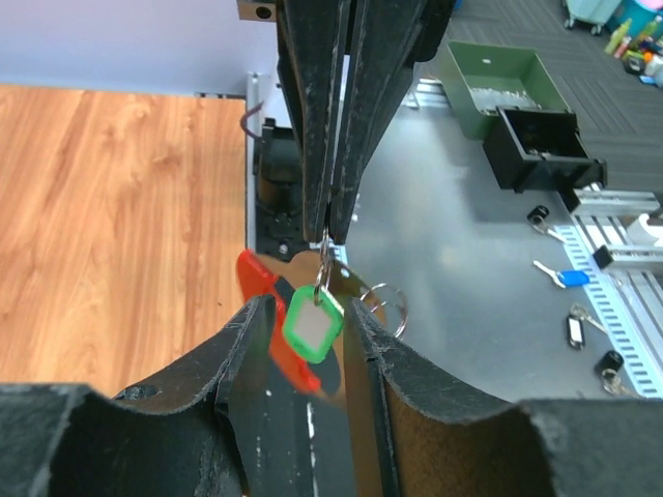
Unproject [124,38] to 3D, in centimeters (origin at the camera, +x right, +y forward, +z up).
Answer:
(-33.7, 71.0, 34.2)

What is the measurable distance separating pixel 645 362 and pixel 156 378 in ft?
2.215

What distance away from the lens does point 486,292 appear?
602 millimetres

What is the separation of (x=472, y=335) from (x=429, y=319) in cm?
5.7

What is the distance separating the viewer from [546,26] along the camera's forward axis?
3.185 m

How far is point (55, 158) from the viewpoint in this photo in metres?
0.604

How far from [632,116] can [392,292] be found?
2.774 m

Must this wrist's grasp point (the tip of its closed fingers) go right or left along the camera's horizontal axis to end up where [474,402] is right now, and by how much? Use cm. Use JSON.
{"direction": "right", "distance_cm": 3.2}

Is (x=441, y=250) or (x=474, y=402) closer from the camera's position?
(x=474, y=402)

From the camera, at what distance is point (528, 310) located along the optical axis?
598 millimetres

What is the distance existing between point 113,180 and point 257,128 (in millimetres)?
233

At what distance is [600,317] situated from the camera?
61.4 centimetres

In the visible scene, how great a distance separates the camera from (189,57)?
750mm

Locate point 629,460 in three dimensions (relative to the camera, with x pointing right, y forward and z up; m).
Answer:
(0.021, 0.032, -0.015)

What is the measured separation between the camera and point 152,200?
1.948ft

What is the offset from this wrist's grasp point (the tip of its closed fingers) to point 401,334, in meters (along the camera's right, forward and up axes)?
(0.091, 0.384, -0.083)

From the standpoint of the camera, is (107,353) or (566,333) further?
(566,333)

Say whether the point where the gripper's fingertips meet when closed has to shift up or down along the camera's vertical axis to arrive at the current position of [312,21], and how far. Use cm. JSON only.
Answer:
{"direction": "up", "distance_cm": 7.9}

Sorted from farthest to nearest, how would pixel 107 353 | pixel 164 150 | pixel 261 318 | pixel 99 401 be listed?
pixel 164 150 → pixel 107 353 → pixel 261 318 → pixel 99 401

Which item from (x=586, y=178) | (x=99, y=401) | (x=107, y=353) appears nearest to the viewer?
(x=99, y=401)

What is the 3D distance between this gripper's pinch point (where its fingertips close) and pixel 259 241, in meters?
0.437

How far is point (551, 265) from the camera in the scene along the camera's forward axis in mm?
654

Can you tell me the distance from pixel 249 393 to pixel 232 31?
754 mm

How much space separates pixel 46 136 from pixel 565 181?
0.794 meters

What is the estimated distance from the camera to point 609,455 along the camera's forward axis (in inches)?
1.27

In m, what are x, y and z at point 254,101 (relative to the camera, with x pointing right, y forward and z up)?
(-0.132, 0.754, 0.248)

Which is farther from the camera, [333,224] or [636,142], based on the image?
[636,142]
